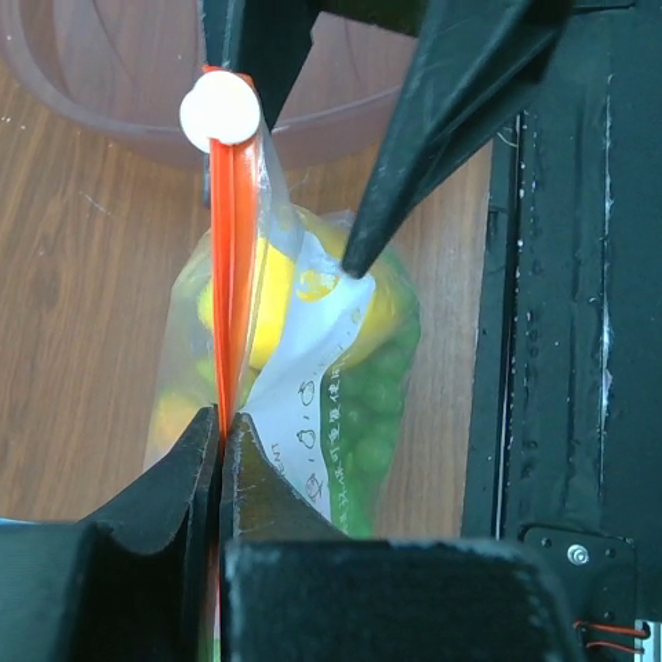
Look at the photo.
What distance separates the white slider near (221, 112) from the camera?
It's roughly 115 mm from the lens.
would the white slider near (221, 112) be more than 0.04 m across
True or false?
false
